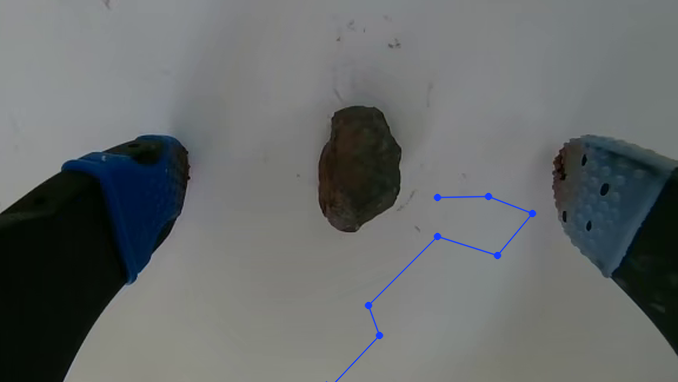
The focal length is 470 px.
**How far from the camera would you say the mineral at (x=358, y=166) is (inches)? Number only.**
4

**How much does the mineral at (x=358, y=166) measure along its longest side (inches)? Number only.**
1

